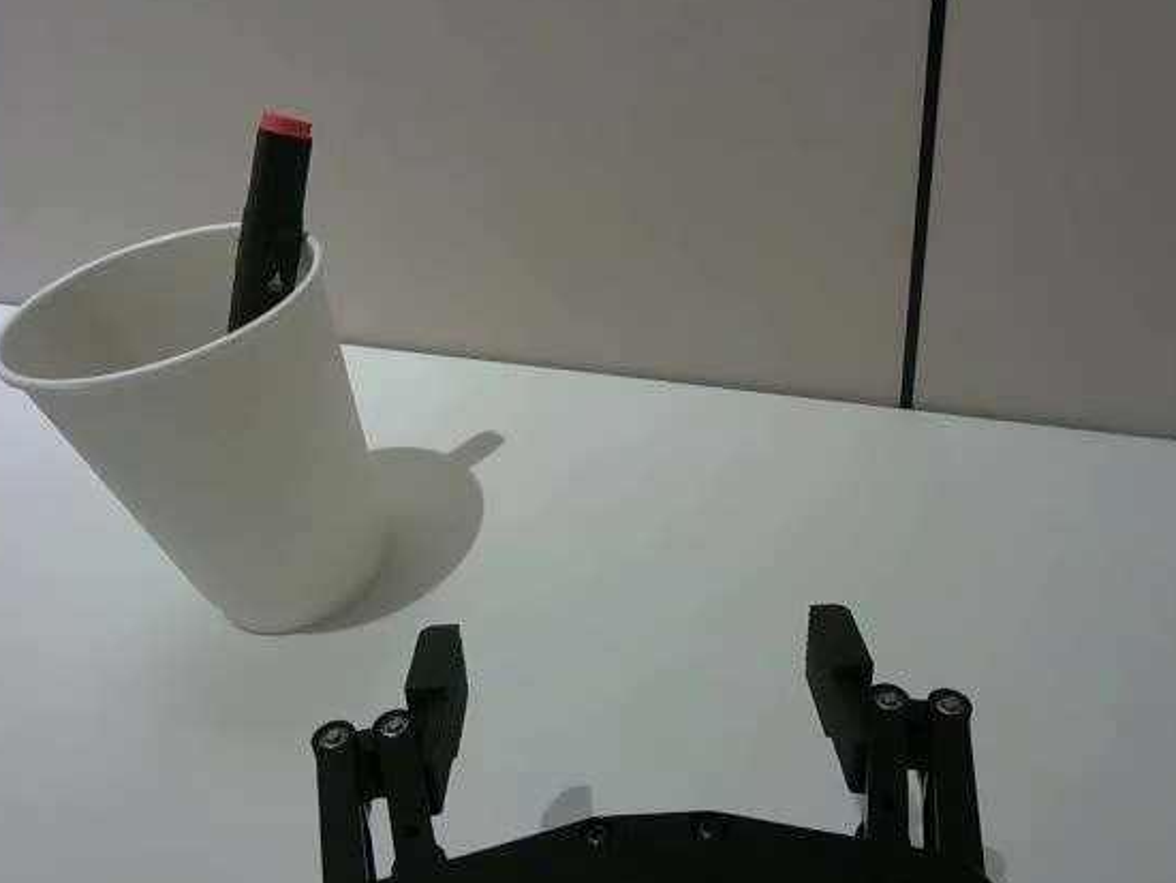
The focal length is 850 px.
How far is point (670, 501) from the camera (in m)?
0.315
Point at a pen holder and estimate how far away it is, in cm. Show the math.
Pixel: (212, 441)
Edges: (126, 509), (331, 318)
Size in pixels = sqrt((331 - 126)**2 + (509 - 318)**2) = 280 px
Actual size ~ 8.2 cm
Distance from the camera = focal length * actual size / size in pixels = 850 * 8.2 / 280 = 24.9 cm
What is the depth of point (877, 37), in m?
0.263
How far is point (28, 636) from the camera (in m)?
0.310
